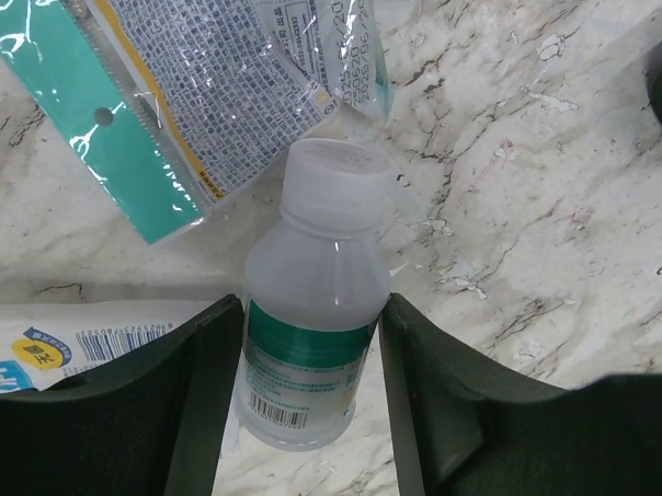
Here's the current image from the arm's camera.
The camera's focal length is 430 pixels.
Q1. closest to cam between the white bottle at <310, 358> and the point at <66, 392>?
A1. The closer one is the point at <66, 392>.

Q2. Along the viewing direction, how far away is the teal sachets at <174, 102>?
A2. Roughly 0.114m from the viewpoint.

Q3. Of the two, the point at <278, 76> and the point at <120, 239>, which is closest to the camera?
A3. The point at <278, 76> sits closer.

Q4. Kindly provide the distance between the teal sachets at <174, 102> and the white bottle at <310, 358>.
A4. It's about 0.080m.

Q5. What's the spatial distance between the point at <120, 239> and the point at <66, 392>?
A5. It comes to 0.088m.

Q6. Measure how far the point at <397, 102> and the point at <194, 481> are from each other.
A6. Close to 0.118m.

